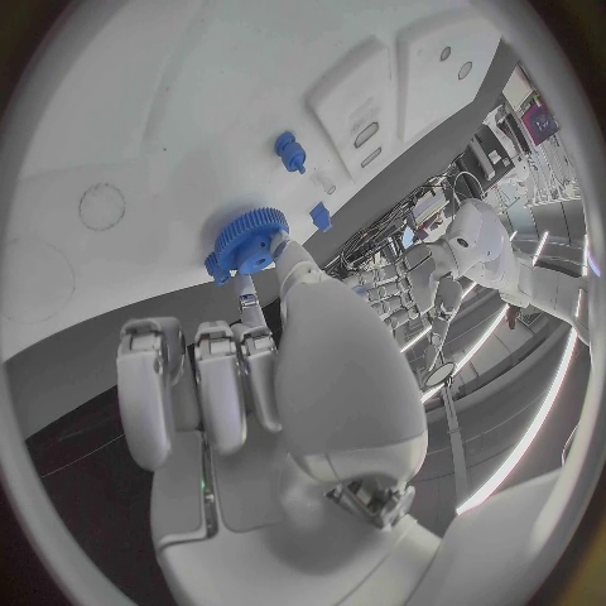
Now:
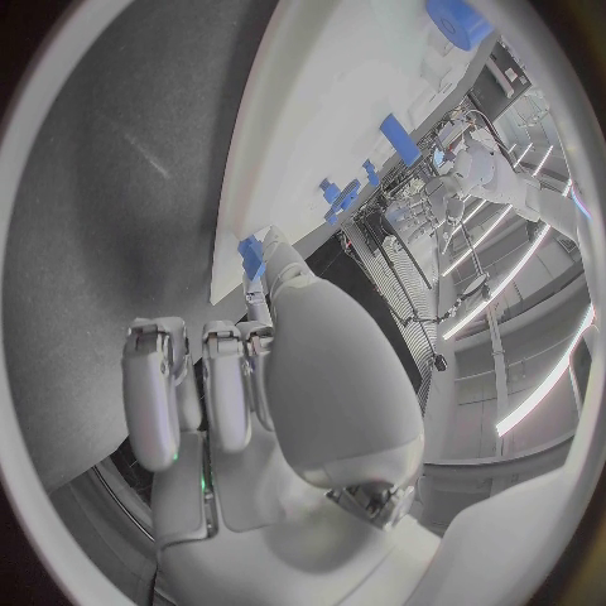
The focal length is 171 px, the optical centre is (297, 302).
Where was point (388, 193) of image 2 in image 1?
[350, 263]
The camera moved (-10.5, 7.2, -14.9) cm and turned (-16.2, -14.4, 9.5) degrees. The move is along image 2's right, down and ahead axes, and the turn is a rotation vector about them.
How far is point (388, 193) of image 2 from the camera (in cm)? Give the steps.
Same point in image 1: (350, 263)
Lens distortion: too large to triangulate
Depth ~ 69.6 cm
